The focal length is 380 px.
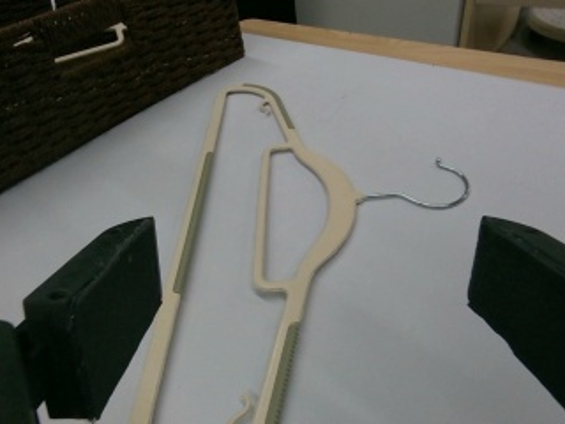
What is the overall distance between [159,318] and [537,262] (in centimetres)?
20.3

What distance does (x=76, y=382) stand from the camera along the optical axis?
6.5 centimetres

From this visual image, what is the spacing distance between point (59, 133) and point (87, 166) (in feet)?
0.149

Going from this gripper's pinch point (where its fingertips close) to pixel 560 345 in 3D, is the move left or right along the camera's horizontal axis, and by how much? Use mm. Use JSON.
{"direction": "right", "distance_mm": 45}

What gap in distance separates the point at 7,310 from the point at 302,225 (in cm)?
20.9

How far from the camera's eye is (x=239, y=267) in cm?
25.4

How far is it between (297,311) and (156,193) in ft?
0.571

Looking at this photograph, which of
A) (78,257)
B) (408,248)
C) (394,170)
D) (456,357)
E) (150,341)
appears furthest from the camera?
(394,170)

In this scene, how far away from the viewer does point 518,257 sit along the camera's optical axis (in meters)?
0.082

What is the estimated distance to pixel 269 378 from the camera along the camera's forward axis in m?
0.193

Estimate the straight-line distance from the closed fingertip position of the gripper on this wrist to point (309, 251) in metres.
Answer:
0.140

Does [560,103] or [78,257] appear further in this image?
[560,103]

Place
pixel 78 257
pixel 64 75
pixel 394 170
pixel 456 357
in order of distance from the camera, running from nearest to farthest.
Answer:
pixel 78 257
pixel 456 357
pixel 394 170
pixel 64 75

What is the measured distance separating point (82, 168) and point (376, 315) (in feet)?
1.018

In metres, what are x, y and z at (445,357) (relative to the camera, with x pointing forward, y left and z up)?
(0.192, -0.082, -0.073)

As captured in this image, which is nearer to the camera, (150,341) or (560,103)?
(150,341)

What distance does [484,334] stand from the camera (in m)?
0.198

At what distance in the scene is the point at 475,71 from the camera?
0.422m

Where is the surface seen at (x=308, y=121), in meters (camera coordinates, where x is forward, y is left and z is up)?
(0.371, -0.025, 0.088)

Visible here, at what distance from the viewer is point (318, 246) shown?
0.829 feet

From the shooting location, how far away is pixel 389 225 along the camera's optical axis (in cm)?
26.1

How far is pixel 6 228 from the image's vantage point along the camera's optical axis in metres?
0.320

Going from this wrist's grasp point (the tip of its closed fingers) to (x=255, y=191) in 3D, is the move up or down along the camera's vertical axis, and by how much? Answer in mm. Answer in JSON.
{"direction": "up", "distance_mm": 25}

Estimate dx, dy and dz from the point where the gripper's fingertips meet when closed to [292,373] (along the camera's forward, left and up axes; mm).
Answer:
(85, 3, -75)

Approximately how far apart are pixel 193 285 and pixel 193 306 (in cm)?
1.6

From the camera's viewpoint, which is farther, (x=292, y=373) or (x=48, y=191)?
(x=48, y=191)

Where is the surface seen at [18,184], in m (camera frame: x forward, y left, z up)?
(0.366, 0.256, 0.026)
